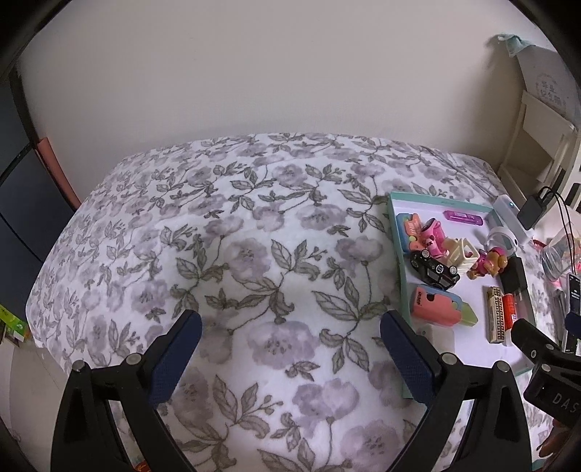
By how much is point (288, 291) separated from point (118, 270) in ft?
1.022

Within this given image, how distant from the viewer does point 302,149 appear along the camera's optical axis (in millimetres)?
471

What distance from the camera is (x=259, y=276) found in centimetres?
28.8

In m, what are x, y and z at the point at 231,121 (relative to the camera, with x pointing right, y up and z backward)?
(-0.166, 0.364, -0.546)

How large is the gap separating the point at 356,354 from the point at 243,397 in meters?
0.131

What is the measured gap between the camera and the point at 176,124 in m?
0.567

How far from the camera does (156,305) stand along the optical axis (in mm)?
272

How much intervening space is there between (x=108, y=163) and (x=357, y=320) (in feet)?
3.690

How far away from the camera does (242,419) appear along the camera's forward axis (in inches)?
7.16

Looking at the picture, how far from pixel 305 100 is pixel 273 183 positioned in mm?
267

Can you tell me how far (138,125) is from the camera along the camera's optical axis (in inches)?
22.35

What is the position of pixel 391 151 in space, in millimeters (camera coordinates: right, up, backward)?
(238, 229, -447)

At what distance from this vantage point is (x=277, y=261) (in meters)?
0.299

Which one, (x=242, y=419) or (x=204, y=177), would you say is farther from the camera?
(x=204, y=177)

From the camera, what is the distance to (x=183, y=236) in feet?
1.132

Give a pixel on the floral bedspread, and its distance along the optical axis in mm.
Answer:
(225,232), 341 mm

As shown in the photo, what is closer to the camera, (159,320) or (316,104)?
(159,320)

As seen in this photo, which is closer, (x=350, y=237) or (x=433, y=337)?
(x=433, y=337)
